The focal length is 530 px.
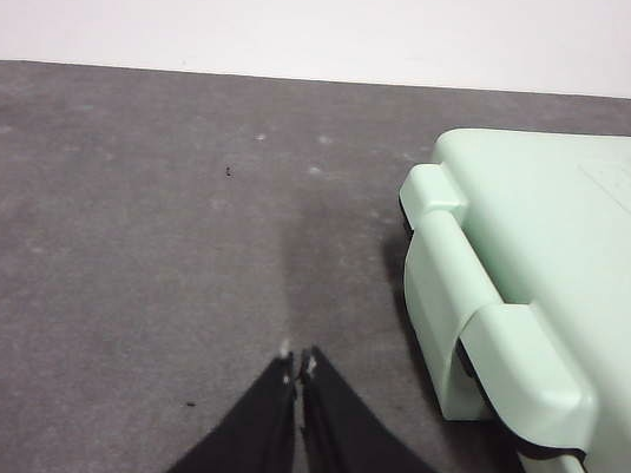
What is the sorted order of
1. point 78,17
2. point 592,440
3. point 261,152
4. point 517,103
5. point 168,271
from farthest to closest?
point 517,103 → point 78,17 → point 261,152 → point 168,271 → point 592,440

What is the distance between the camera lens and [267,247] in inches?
14.48

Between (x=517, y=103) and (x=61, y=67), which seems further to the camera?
(x=517, y=103)

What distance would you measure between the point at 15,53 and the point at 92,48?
0.298 feet

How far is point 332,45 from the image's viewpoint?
67.1cm

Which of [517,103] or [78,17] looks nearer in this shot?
[78,17]

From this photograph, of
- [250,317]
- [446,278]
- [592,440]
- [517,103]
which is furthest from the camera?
[517,103]

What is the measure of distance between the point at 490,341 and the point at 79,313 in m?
0.219

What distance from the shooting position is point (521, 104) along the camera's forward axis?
0.685m

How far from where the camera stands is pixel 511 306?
0.684 ft

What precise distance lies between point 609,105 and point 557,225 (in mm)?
567

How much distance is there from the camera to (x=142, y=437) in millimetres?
236

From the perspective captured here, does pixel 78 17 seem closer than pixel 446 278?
No

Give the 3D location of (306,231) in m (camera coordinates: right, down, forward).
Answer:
(-0.007, -0.003, 0.389)

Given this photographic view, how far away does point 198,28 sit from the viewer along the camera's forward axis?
2.110 feet

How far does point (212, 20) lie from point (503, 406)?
58.4cm

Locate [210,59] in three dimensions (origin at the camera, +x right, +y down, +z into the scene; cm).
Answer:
(-13.1, -22.0, 66.5)

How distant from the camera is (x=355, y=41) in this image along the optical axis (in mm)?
671

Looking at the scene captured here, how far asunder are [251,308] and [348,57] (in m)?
0.462

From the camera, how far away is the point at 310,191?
1.442 feet

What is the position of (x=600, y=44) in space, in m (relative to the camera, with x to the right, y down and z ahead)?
(0.366, -0.247, 0.702)

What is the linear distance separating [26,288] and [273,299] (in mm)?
143

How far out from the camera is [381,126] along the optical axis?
0.576 meters
